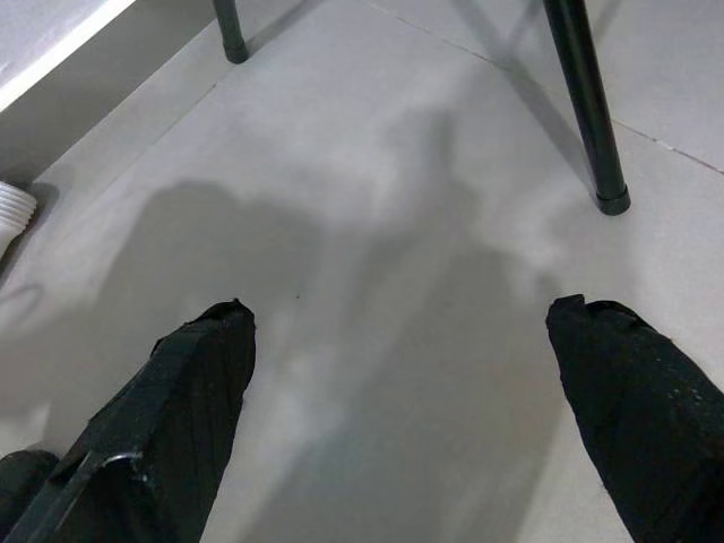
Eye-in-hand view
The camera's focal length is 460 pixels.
1. Is point 611,413 farther from the camera than point 54,240, or is it the other way around? Use a full sentence.
In this photo, of point 611,413 and point 54,240, the more distant one is point 54,240.
2. Tell me the distance from the camera to point 123,263. Answer in centimetres. Tell me briefly.
The camera depth at point 123,263 is 46.6 centimeters.
3. Let me know the depth of point 304,171. Answer in centimetres. Use a full sentence.
In this image, the depth of point 304,171 is roughly 46.5 centimeters.
